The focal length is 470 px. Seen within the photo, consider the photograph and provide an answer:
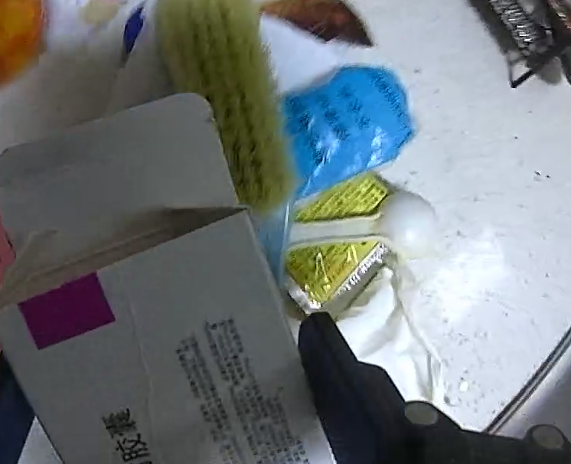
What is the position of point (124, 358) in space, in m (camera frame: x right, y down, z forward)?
(-0.030, 0.024, 0.083)

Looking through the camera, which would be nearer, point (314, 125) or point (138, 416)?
point (138, 416)

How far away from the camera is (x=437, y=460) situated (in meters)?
0.070

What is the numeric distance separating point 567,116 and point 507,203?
12.5 cm

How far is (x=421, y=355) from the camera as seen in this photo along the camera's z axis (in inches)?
8.23

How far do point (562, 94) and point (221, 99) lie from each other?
0.298 meters

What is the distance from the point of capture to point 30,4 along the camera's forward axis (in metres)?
0.150

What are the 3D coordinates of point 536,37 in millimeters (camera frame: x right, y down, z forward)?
(178, -123, 266)

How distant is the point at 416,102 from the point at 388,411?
0.196 metres

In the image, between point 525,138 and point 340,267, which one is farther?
point 525,138

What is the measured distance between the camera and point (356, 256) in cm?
19.5

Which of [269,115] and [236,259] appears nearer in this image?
[236,259]

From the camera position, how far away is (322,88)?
0.590ft

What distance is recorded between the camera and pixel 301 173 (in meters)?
0.172

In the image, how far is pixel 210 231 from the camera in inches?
3.48

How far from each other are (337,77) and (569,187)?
212 mm

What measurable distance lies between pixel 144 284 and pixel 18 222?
0.112 ft

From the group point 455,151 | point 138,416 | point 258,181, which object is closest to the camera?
point 138,416

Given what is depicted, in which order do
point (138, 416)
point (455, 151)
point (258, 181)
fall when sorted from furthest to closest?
point (455, 151), point (258, 181), point (138, 416)

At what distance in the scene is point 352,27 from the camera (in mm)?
238

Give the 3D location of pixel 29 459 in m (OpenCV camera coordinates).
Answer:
(-0.088, 0.087, 0.139)

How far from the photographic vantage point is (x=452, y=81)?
259 millimetres
